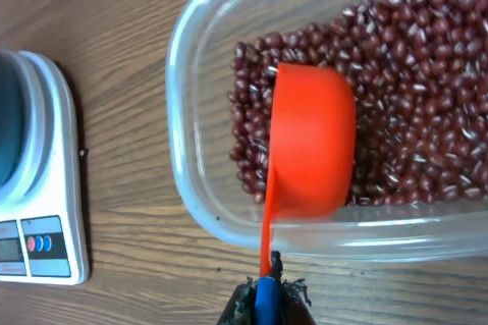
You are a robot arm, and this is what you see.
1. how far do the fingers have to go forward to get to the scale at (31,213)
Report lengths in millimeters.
189
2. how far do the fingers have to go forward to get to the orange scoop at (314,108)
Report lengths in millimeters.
42
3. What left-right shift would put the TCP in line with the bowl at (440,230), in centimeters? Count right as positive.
+5.1
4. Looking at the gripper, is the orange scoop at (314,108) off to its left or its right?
right
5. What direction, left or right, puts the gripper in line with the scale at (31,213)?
left
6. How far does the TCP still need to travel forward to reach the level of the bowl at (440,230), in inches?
0.6
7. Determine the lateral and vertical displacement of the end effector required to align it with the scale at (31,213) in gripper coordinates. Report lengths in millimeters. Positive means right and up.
[-227, -81]
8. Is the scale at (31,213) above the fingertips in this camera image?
yes
